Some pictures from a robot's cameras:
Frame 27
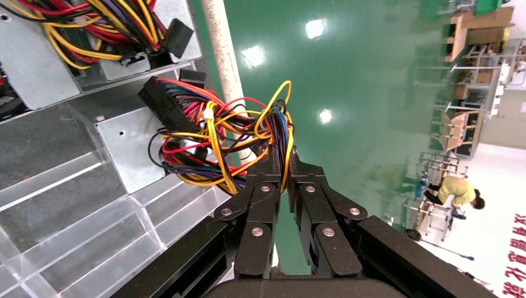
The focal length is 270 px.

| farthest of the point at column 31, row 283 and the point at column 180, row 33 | the point at column 31, row 283 |
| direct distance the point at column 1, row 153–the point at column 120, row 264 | 7.4 inches |
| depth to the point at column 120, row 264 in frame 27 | 13.7 inches |
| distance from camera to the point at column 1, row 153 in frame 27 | 9.6 inches |
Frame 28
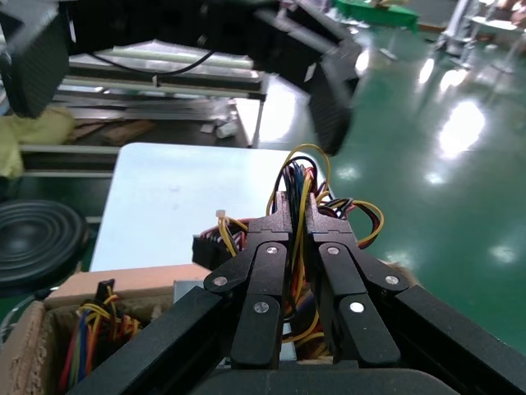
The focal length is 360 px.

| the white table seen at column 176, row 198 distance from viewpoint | 34.4 inches |
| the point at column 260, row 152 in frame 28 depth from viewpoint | 43.2 inches |
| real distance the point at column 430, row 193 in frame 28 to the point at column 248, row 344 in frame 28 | 93.5 inches |
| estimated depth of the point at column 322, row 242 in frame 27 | 3.3 inches |
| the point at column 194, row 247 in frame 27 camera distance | 3.3 inches |
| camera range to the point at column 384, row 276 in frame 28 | 4.0 inches |
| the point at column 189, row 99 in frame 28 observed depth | 76.1 inches |
